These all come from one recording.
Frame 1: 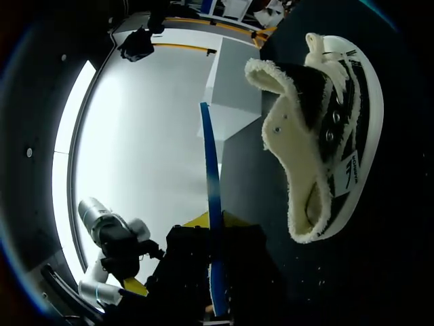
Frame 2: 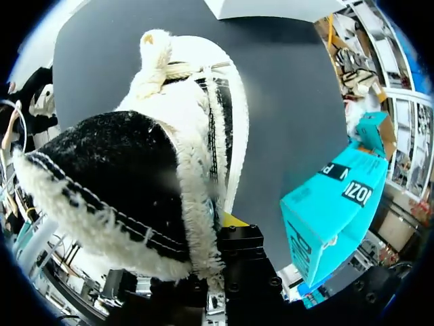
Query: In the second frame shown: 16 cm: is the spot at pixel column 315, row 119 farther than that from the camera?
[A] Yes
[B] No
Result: [A]
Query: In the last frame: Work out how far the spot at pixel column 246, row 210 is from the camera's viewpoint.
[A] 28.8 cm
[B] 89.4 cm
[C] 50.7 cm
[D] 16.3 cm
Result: [A]
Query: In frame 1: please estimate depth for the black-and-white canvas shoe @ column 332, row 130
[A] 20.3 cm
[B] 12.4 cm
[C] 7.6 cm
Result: [C]
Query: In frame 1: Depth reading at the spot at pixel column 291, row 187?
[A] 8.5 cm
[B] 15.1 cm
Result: [B]
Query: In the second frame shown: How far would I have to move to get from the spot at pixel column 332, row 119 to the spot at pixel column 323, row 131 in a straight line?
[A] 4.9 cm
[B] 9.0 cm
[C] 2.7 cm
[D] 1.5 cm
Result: [A]
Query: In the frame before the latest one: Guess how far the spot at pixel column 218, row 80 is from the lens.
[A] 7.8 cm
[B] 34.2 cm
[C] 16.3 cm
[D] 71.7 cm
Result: [B]
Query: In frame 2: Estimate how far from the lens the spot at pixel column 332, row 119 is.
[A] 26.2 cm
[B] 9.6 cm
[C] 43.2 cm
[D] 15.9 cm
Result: [A]
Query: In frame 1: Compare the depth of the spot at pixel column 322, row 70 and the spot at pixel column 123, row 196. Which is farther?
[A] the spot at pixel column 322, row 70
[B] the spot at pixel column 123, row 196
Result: [B]
